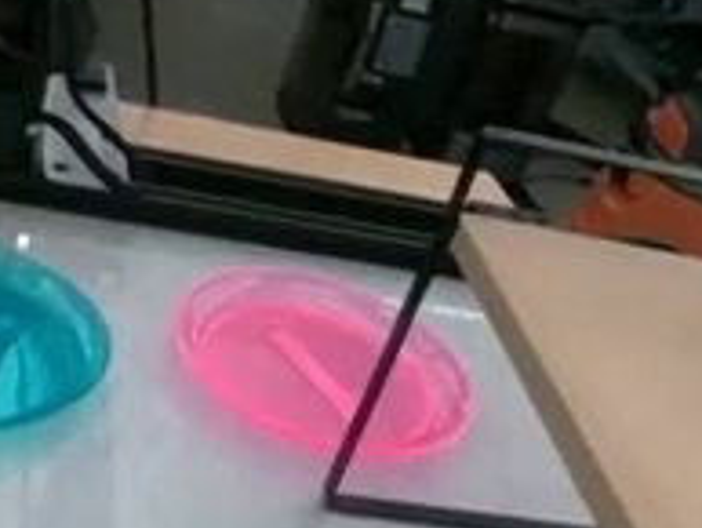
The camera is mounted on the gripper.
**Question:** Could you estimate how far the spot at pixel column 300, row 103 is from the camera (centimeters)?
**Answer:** around 307.6 cm

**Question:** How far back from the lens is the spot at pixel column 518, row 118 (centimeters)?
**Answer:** around 311.0 cm

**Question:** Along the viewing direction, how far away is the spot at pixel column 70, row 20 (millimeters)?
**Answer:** around 642 mm

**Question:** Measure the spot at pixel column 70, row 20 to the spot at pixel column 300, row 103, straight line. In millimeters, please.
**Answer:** around 2448 mm

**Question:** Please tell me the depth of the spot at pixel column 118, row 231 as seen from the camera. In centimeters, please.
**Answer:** around 65.3 cm

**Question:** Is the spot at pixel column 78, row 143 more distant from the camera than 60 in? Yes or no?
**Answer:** no

